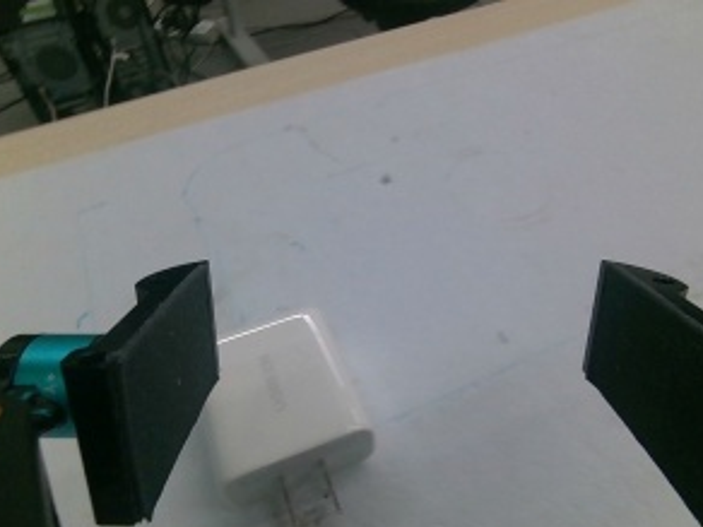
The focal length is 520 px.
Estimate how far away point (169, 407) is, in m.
0.084
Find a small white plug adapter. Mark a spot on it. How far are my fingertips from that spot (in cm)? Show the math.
Where the fingertips would meet: at (401, 323), depth ≈ 11.4 cm
Small white plug adapter: at (285, 403), depth ≈ 15.8 cm
Ahead = object depth - fingertip depth = 15.8 - 11.4 = 4.4 cm
Right of the fingertips ≈ -3.1 cm
Down from the fingertips ≈ 2.7 cm
Distance = sqrt(ahead^2 + right^2 + down^2) = sqrt(4.4^2 + (-3.1)^2 + 2.7^2) = 6.0 cm
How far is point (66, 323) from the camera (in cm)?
21.4
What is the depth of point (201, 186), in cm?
26.3
